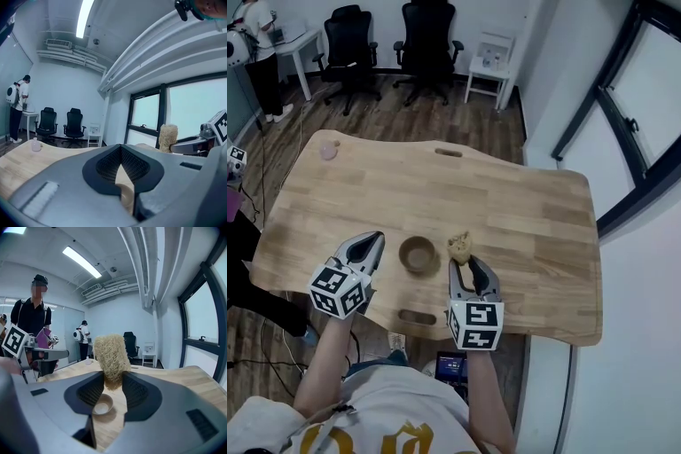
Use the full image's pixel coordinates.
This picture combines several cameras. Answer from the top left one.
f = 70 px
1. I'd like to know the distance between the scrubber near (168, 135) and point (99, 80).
The distance is about 2890 millimetres.
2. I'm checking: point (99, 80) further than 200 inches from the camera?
No.
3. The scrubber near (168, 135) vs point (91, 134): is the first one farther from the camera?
No.
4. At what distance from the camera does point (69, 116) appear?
The camera is 1959 millimetres from point (69, 116).
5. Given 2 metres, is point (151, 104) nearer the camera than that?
Yes.
